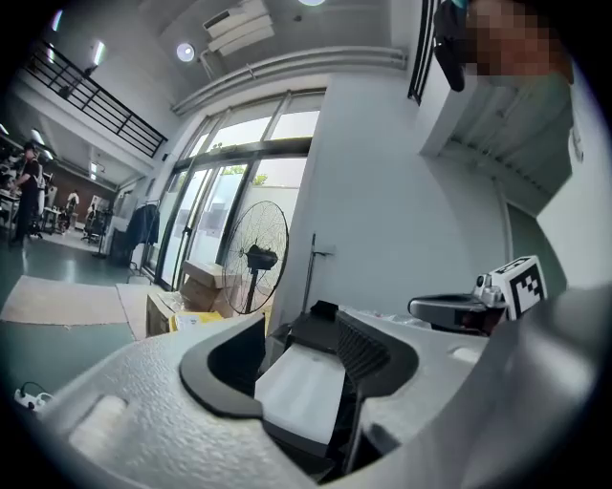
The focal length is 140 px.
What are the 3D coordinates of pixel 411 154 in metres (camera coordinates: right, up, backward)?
(1.134, 0.911, -1.174)

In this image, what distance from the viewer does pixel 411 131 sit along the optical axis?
4.010ft

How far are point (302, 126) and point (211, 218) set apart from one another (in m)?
2.218

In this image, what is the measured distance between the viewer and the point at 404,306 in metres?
0.948

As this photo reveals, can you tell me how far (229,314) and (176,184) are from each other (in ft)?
12.204

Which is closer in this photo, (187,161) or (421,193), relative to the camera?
(421,193)

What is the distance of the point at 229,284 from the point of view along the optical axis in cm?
129.7

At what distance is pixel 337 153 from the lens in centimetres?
138.0

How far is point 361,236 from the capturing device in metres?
1.150

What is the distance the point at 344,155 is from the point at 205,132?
450.9cm

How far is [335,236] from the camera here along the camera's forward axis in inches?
47.46

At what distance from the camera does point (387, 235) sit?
109.6 centimetres

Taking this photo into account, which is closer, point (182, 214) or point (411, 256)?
point (411, 256)

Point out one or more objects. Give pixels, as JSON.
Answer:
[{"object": "white drawer", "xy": [300, 392]}]

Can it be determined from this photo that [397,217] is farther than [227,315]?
No

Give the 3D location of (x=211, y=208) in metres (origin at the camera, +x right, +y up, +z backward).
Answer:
(-1.543, 0.537, -2.161)

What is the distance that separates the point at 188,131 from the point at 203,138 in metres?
0.899

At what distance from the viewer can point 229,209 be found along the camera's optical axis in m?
2.036
